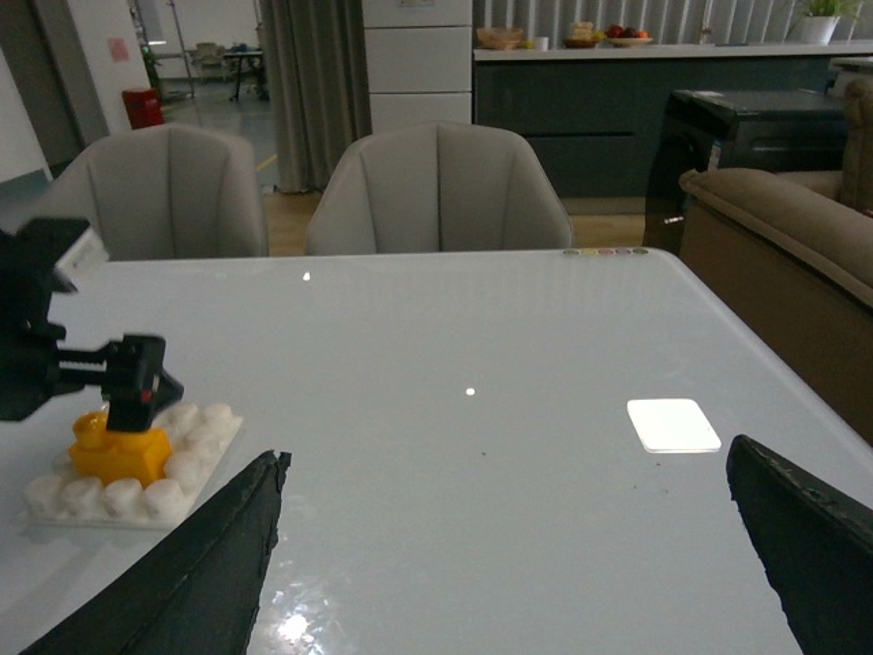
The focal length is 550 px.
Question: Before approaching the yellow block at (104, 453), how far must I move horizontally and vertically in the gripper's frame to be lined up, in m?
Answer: 0.263m to the left and 0.215m down

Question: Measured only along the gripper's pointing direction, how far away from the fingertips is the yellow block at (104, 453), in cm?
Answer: 23.3cm

